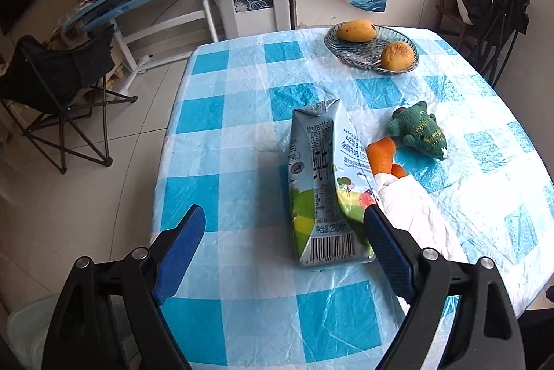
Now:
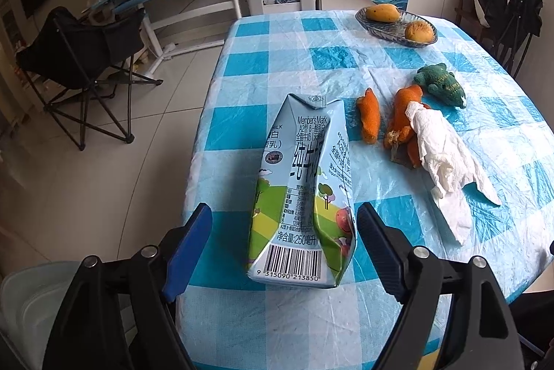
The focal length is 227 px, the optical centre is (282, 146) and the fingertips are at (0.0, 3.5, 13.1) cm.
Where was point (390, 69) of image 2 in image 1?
[361, 112]
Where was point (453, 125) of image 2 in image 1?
[428, 185]
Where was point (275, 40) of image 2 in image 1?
[234, 77]
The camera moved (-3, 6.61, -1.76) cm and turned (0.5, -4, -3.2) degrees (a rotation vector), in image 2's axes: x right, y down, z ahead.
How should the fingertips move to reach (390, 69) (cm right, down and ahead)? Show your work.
Same point in image 1: (361, 112)
Lens distortion: too large to triangulate
Depth by eye ~ 24.9 cm
Right of the camera ~ 13.4 cm
Down from the camera ~ -9.6 cm
Offset = (right, down, depth) - fingertips = (13.4, -9.6, 24.9) - (0.0, 3.5, 13.1) = (13.4, -13.1, 11.8) cm
Between the fingers? no
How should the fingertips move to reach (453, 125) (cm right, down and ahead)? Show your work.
Same point in image 1: (428, 185)
Lens distortion: too large to triangulate
Depth by eye ~ 18.7 cm
Right of the camera ~ 17.9 cm
Down from the camera ~ -2.2 cm
Offset = (right, down, depth) - fingertips = (17.9, -2.2, 18.7) - (0.0, 3.5, 13.1) = (17.9, -5.7, 5.6) cm
Between the fingers? no
